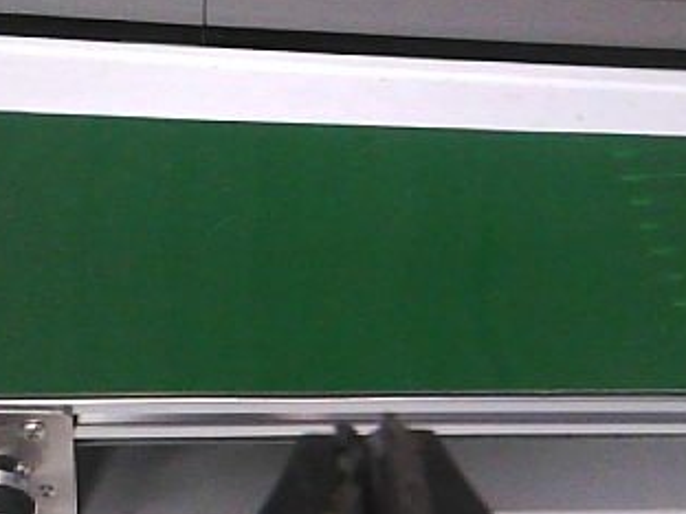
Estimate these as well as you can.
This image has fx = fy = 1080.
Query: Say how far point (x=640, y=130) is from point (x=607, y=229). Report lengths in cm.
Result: 19.1
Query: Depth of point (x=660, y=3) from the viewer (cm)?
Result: 62.6
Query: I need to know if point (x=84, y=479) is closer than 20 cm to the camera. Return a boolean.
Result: False
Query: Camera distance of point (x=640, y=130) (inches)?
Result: 23.8
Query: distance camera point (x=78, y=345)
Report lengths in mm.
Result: 364
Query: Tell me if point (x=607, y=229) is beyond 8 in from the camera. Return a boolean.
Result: True
